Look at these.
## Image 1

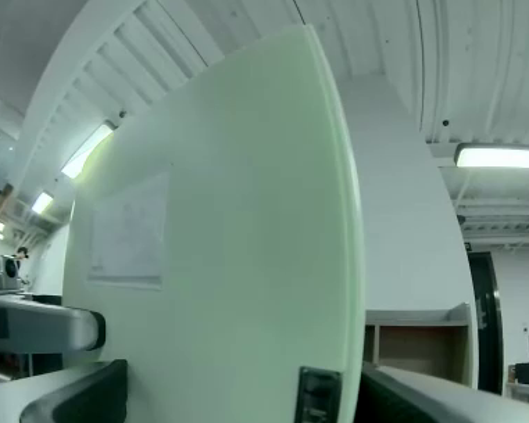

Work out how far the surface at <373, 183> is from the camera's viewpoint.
About 35.6 inches.

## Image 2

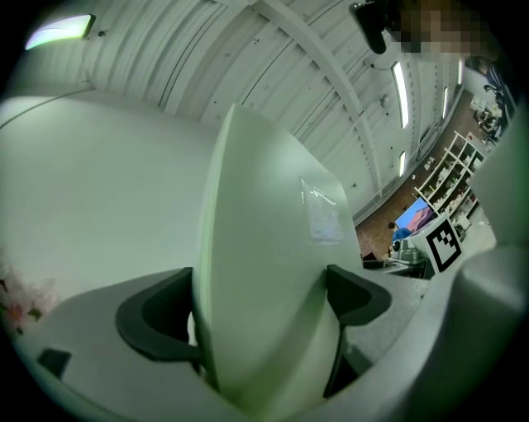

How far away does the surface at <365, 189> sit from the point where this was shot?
Somewhere near 131.1 inches.

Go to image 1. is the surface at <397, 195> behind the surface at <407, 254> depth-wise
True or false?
True.

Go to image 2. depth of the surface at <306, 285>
Close to 3.9 inches.

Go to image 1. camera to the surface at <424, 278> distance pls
About 23.6 inches.

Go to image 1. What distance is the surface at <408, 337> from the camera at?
Estimated at 19.8 inches.

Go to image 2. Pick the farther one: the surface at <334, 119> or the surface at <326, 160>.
The surface at <326, 160> lies farther out.

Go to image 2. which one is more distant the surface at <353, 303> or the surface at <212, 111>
The more distant is the surface at <212, 111>.

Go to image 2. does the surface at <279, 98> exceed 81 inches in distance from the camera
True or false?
False.

